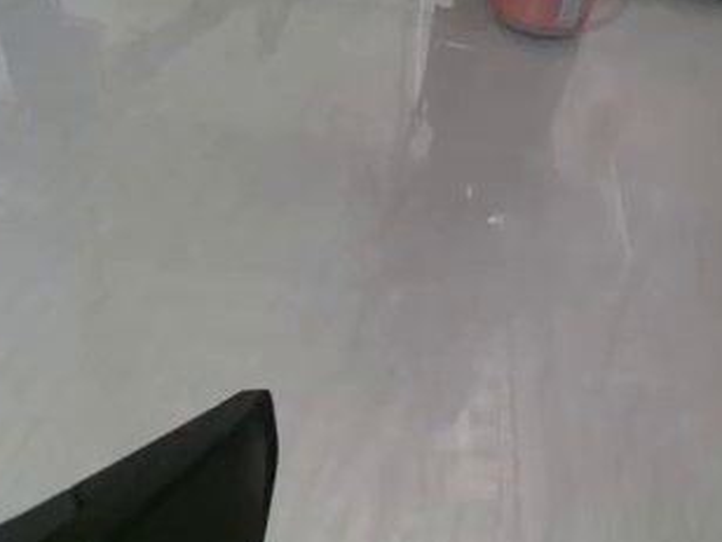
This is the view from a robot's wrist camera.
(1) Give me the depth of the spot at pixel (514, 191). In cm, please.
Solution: ~35.2 centimetres
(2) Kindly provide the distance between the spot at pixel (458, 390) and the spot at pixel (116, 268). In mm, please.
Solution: ~136 millimetres
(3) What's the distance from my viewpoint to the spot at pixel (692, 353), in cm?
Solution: ~29.4 centimetres
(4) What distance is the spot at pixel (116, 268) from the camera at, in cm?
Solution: ~29.6 centimetres
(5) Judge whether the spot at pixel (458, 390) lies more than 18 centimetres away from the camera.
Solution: yes
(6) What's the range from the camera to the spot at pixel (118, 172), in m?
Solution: ~0.334 metres
